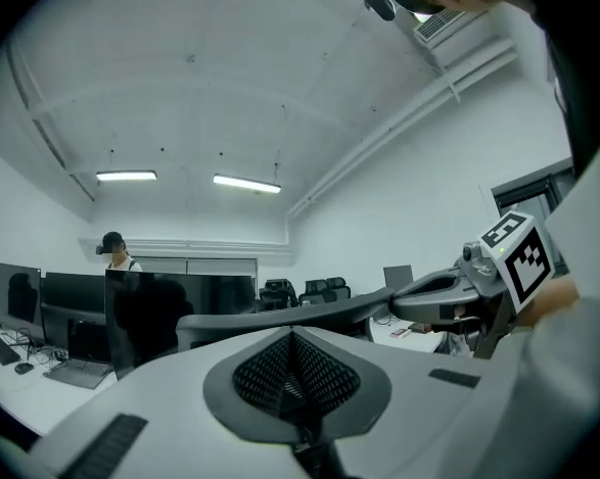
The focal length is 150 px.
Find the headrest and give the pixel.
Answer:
(270, 319)

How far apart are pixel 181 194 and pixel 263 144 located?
2373mm

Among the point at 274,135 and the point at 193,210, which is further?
the point at 193,210

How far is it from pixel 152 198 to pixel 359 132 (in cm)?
457.3

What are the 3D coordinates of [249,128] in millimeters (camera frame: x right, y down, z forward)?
(-777, -1823, 2141)

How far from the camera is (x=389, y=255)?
206.7 centimetres

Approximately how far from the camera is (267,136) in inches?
92.40

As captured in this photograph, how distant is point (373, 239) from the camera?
2.33 meters

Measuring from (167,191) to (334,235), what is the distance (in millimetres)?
3994

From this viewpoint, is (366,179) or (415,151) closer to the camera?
(415,151)

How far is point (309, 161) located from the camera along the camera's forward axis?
3052 mm

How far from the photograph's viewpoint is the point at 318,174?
3423 mm

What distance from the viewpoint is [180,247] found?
2814 mm

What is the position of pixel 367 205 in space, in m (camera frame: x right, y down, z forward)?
(1.124, -0.569, 2.465)

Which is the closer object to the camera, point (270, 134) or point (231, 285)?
point (231, 285)

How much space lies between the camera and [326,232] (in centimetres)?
329.1

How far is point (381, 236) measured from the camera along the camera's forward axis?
86.85 inches

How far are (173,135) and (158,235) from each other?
2.15 meters
